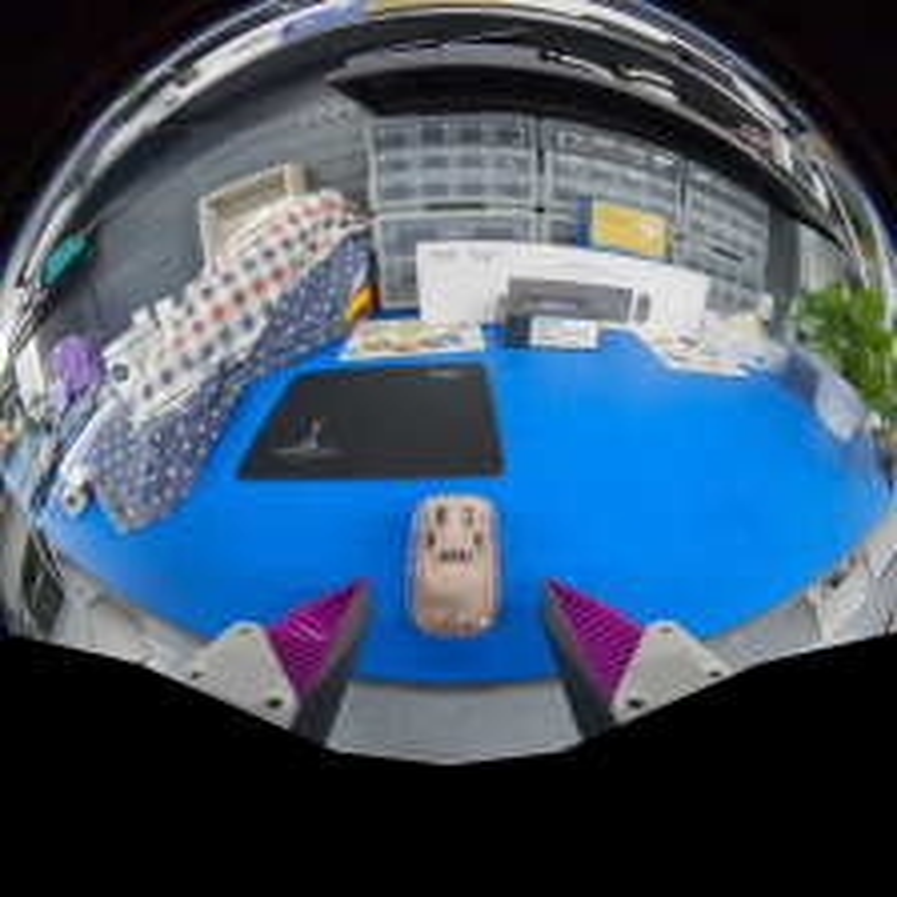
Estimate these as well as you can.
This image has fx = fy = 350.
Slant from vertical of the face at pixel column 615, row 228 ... 0°
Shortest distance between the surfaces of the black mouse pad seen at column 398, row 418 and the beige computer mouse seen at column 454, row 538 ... 4.6 cm
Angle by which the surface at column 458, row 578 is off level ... 4°
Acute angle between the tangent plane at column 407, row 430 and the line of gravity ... 90°
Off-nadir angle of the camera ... 50°
